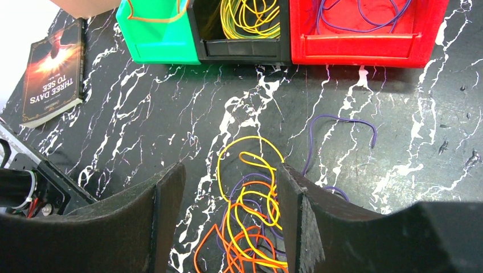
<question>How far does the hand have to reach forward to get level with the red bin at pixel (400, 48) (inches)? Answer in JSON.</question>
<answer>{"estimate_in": 4.4}</answer>
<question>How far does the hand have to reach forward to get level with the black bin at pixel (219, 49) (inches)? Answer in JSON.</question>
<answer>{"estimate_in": 7.5}</answer>
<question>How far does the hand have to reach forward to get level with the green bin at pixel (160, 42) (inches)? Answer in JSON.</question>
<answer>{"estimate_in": 9.2}</answer>
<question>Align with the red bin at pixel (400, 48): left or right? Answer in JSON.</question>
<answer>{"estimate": "right"}</answer>
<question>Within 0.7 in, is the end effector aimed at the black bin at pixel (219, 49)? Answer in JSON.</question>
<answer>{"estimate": false}</answer>
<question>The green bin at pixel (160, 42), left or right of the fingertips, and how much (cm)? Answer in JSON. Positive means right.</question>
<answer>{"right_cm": -10.0}</answer>
